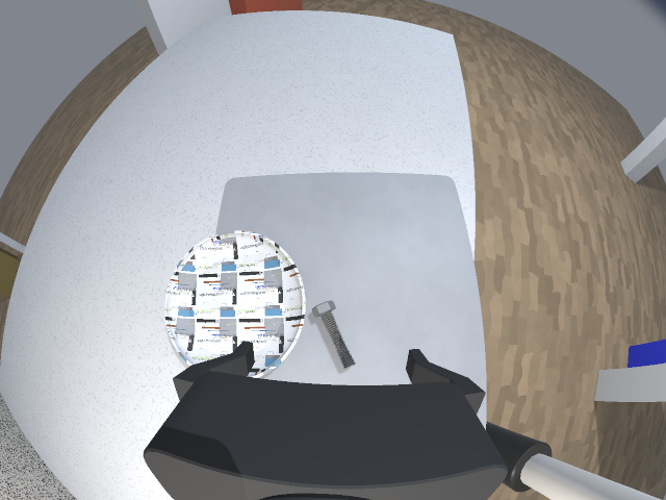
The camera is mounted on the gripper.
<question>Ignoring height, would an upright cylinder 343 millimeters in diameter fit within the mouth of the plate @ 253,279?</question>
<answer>no</answer>
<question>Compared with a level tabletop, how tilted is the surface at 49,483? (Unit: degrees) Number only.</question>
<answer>90</answer>
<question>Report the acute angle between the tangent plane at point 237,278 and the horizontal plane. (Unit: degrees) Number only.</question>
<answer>0</answer>
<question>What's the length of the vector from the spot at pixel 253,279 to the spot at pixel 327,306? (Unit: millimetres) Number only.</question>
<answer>107</answer>
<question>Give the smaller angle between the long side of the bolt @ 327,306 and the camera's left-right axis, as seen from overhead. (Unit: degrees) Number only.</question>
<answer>66</answer>
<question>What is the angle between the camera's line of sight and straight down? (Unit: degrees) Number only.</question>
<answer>21</answer>
